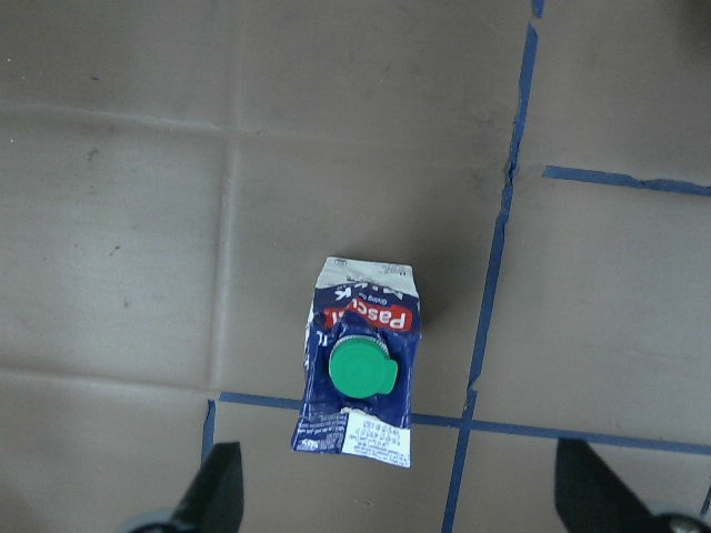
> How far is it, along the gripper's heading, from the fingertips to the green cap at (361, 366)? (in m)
0.105 m
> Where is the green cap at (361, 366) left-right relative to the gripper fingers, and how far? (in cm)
left: 1.1 cm
